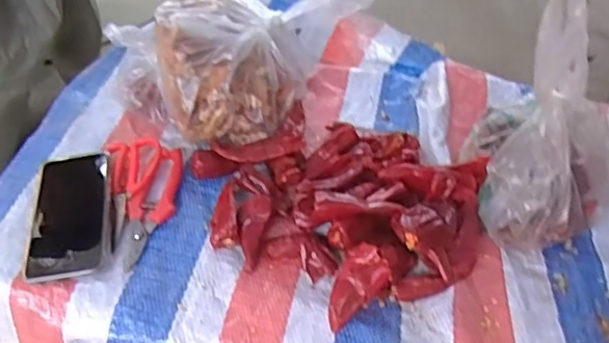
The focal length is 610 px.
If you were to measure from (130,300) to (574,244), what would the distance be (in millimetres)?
454

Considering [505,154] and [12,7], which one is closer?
[505,154]

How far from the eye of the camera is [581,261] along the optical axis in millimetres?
637

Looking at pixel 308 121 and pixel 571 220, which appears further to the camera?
pixel 308 121

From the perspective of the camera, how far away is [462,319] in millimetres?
568

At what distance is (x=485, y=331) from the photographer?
1.847ft

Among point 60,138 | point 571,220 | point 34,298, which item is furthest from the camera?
point 60,138

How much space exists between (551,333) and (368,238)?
18.4cm

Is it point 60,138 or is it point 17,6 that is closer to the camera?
point 60,138

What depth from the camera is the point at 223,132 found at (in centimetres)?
67.6

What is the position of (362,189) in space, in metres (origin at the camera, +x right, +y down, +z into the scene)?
(0.059, 0.019, 0.636)

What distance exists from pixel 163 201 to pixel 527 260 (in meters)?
0.380

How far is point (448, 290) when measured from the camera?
58.2cm

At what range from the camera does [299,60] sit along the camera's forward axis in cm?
77.2

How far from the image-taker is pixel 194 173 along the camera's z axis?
0.667 meters

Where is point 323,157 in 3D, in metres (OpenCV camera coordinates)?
(0.020, -0.015, 0.672)

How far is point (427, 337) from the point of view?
55.5cm

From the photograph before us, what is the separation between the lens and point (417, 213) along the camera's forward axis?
599 mm

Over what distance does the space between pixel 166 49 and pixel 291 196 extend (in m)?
0.213

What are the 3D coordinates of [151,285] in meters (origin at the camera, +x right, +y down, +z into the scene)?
(-0.146, 0.108, 0.566)

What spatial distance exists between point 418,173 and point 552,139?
0.129 m

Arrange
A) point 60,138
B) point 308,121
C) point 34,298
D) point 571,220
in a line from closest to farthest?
point 34,298, point 571,220, point 60,138, point 308,121

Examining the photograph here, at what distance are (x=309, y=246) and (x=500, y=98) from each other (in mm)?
365
